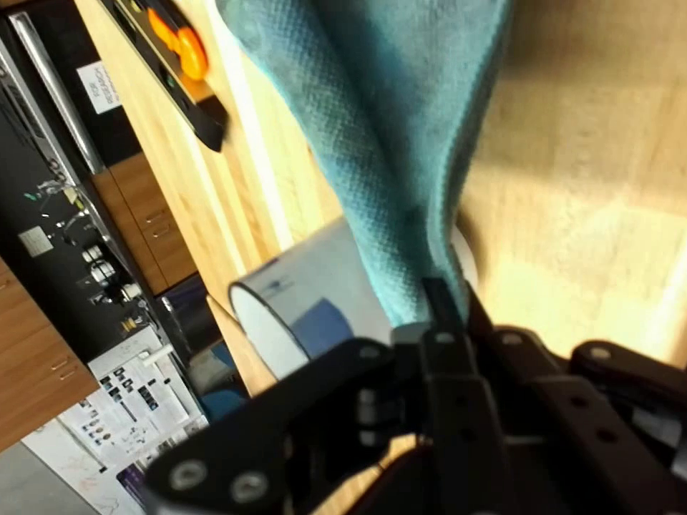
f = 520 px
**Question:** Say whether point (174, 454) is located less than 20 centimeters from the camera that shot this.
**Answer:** yes

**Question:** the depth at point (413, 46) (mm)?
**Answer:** Depth: 155 millimeters.

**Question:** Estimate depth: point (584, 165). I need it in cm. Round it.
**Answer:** The depth is 17 centimeters.

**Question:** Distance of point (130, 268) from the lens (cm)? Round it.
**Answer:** Looks like 281 centimeters.

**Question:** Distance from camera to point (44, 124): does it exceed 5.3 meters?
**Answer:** no

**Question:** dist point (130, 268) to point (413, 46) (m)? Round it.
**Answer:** ~2.90 meters

